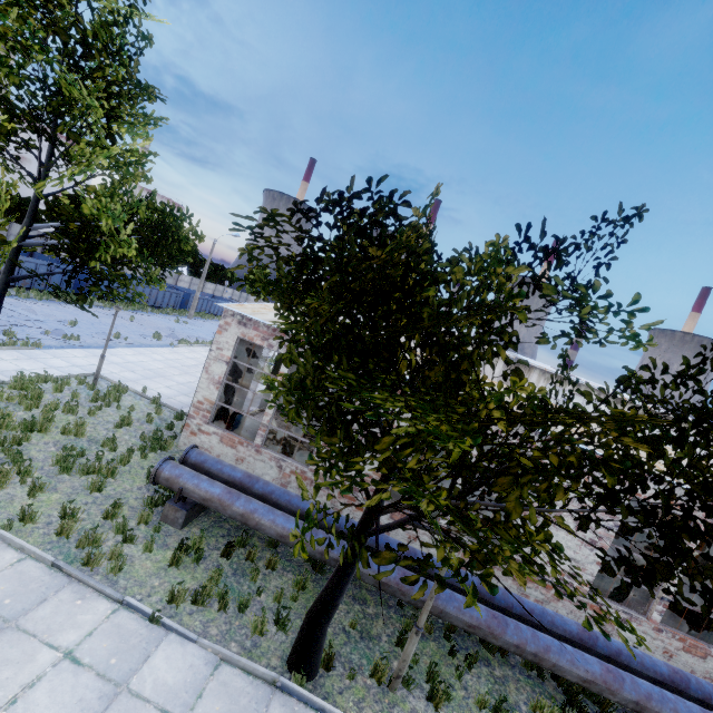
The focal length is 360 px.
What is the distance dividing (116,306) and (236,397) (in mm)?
5810

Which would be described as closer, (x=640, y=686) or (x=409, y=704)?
(x=409, y=704)

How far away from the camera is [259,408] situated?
1831 centimetres

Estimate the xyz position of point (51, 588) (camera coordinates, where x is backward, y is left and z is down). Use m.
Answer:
(-6.07, 5.18, 3.95)

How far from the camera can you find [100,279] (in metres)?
9.23

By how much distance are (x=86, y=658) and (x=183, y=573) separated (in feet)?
6.86

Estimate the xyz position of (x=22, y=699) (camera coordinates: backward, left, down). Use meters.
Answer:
(-4.61, 4.31, 4.43)

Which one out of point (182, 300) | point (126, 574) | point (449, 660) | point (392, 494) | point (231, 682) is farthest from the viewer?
point (182, 300)

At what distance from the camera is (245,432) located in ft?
47.6

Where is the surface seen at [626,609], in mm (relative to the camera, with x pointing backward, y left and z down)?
(-10195, -7726, 7248)

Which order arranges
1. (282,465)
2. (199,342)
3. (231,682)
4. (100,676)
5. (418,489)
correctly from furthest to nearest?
(199,342) → (282,465) → (231,682) → (100,676) → (418,489)

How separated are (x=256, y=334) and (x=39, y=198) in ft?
19.5

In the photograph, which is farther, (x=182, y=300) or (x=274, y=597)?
(x=182, y=300)

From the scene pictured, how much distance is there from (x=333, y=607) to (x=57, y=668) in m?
3.97

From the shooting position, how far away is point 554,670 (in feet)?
23.7

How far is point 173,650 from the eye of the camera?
5.79 meters

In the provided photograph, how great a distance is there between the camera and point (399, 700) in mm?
6406

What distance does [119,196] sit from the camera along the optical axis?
8773mm

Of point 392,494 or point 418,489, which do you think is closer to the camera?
point 418,489

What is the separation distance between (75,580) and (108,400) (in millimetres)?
7992

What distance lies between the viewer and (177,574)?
23.8 feet

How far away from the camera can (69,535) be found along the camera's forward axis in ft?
23.2

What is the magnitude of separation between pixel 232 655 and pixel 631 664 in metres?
8.66
